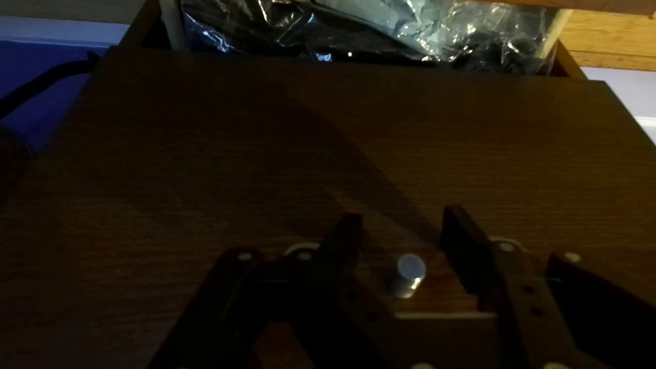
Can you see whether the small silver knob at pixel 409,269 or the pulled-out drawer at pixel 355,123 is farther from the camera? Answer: pulled-out drawer
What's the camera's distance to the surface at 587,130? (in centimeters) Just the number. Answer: 23.7
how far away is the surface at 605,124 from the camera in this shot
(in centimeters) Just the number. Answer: 24.3
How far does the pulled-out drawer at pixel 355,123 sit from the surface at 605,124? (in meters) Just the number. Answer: 0.163
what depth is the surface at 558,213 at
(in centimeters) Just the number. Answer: 19.2
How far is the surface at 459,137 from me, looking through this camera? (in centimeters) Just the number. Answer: 22.3
